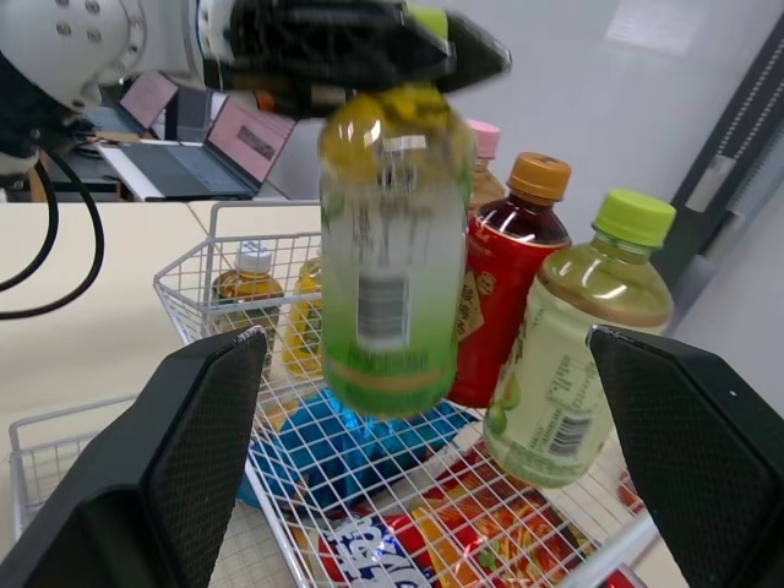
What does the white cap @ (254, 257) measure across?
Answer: Looks like 3.0 cm.
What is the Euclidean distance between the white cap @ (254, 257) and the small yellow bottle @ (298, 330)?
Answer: I'd say 8.3 cm.
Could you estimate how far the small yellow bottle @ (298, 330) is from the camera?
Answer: Estimated at 44.9 cm.
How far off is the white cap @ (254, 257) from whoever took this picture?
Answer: 40.5 cm or so.
